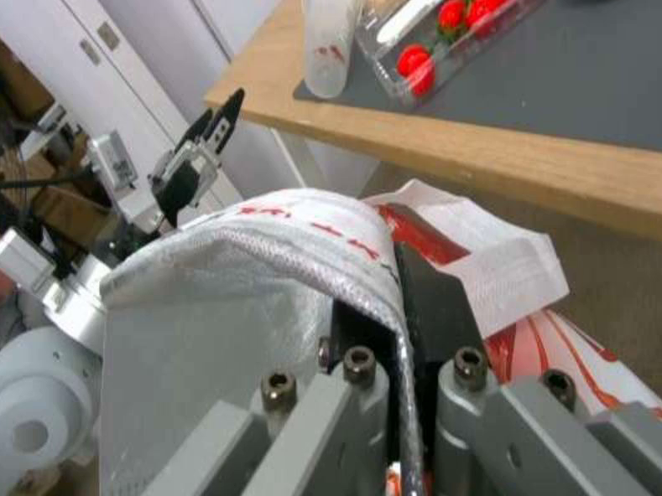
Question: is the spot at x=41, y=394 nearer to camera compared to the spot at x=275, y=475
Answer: No.

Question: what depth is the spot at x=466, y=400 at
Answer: 8.4 centimetres.

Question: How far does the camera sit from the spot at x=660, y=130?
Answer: 26.3 centimetres.

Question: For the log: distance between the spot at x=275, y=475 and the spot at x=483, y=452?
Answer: 4.4 centimetres.

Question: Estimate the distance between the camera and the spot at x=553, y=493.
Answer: 6.5 centimetres.

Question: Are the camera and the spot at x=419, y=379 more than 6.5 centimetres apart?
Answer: Yes.

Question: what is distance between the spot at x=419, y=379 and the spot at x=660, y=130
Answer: 27.8 centimetres.

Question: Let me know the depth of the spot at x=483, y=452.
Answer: 8.2 centimetres.

